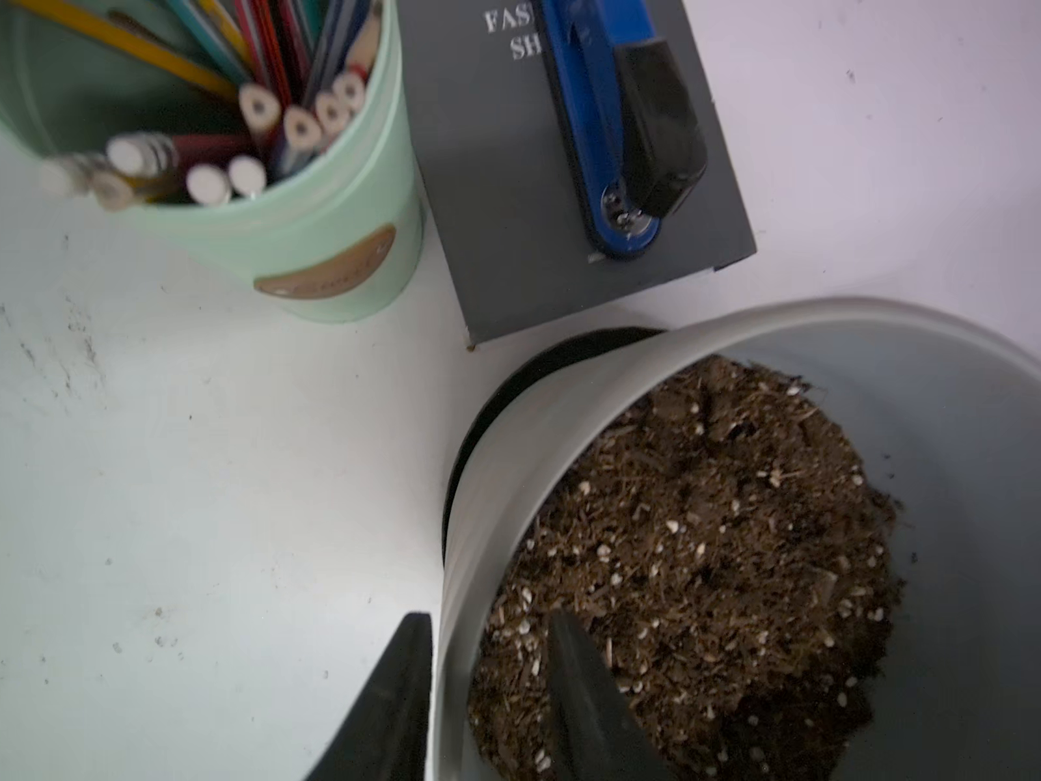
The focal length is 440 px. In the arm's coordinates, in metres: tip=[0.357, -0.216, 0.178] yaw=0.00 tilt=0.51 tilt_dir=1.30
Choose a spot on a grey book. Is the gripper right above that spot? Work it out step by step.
Grey book: at (519, 238)
Where the gripper would land: (451, 484)
Offset right in the picture ~ 0.033 m
Offset up in the picture ~ 0.126 m
Picture right, in the arm's axes = (cos(yaw), sin(yaw)) = (cos(0.00), sin(0.00)) = (1.000, 0.000)
Picture up, in the arm's axes = (-sin(yaw), cos(yaw)) = (0.000, 1.000)
Move = offset right * picture right + offset up * picture up = 0.033 * (1.000, 0.000) + 0.126 * (0.000, 1.000) = (0.033, 0.126) m
Goal = tip + move = (0.357, -0.216) + (0.033, 0.126) = (0.390, -0.090) m
Distance to move = sqrt(0.033**2 + 0.126**2) = 0.130 m
Lined up (within 0.02 m)? 0.130 >= 0.02, so no
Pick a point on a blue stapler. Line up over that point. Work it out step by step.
Blue stapler: at (619, 122)
Where the gripper would land: (451, 484)
Offset right in the picture ~ 0.074 m
Offset up in the picture ~ 0.168 m
Picture right, in the arm's axes = (cos(yaw), sin(yaw)) = (cos(0.00), sin(0.00)) = (1.000, 0.000)
Picture up, in the arm's axes = (-sin(yaw), cos(yaw)) = (0.000, 1.000)
Move = offset right * picture right + offset up * picture up = 0.074 * (1.000, 0.000) + 0.168 * (0.000, 1.000) = (0.074, 0.168) m
Goal = tip + move = (0.357, -0.216) + (0.074, 0.168) = (0.431, -0.048) m
Distance to move = sqrt(0.074**2 + 0.168**2) = 0.184 m
Lined up before moving (within 0.02 m)? 0.184 >= 0.02, so no
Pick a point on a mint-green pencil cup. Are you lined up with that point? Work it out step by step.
Mint-green pencil cup: at (314, 257)
Where the gripper would land: (451, 484)
Offset right in the picture ~ -0.053 m
Offset up in the picture ~ 0.093 m
Picture right, in the arm's axes = (cos(yaw), sin(yaw)) = (cos(0.00), sin(0.00)) = (1.000, 0.000)
Picture up, in the arm's axes = (-sin(yaw), cos(yaw)) = (0.000, 1.000)
Move = offset right * picture right + offset up * picture up = -0.053 * (1.000, 0.000) + 0.093 * (0.000, 1.000) = (-0.053, 0.093) m
Goal = tip + move = (0.357, -0.216) + (-0.053, 0.093) = (0.304, -0.123) m
Distance to move = sqrt((-0.053)**2 + 0.093**2) = 0.107 m
Lined up (within 0.02 m)? 0.107 >= 0.02, so no
